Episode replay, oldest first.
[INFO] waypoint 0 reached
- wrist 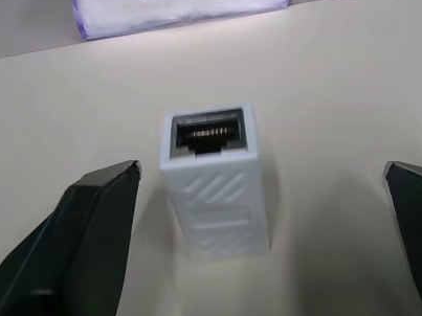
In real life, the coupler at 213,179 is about 3.5 cm long.
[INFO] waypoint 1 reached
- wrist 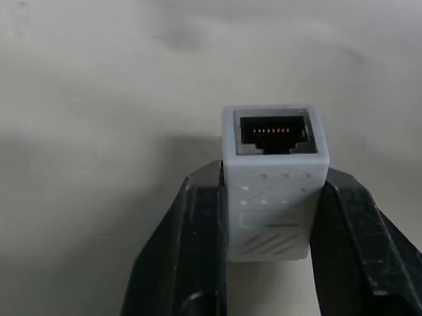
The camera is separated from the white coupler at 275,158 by 8.1 cm.
